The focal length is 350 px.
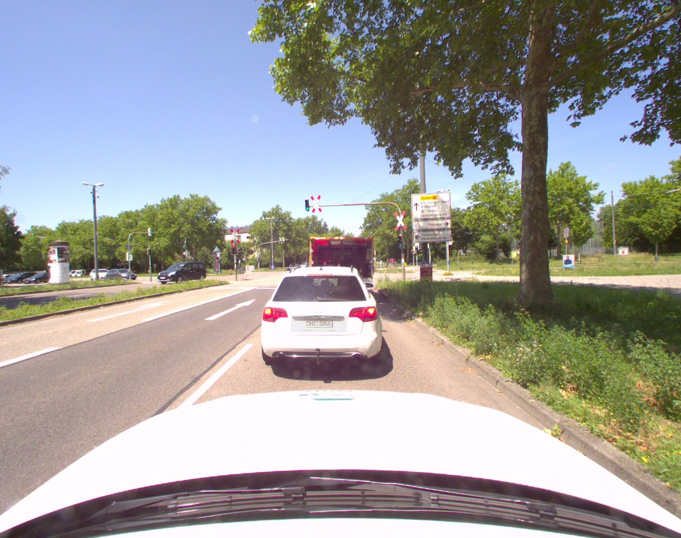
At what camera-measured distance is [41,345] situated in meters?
6.41

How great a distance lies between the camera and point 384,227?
62354 millimetres

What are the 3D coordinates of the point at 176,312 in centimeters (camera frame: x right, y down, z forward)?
(-524, 136, 1075)

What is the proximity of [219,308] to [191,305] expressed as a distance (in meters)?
1.47

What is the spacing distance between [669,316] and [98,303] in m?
16.1

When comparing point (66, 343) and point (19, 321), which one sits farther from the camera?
point (19, 321)

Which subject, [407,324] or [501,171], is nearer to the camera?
[407,324]

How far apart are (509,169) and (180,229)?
221ft

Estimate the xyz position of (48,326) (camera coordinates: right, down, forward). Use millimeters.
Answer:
(-7533, 1449, 8552)

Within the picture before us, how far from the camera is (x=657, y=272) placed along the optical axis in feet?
69.3

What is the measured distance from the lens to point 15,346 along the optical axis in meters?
6.34

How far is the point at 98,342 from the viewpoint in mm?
6623

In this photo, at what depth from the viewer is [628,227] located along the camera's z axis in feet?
172

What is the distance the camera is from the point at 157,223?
66.8m

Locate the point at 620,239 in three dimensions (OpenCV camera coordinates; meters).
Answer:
(45.09, -4.75, 58.55)

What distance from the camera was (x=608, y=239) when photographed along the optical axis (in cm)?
5973

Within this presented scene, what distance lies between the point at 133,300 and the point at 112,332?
7.68 meters

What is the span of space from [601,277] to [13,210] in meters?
51.2

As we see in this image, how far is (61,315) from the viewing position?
10.3m

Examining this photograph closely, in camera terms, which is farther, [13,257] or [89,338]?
[13,257]

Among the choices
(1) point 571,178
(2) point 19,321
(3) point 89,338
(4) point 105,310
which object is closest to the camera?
(3) point 89,338

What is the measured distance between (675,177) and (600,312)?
62534 millimetres

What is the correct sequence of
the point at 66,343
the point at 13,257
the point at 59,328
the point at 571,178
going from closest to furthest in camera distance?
the point at 66,343
the point at 59,328
the point at 13,257
the point at 571,178
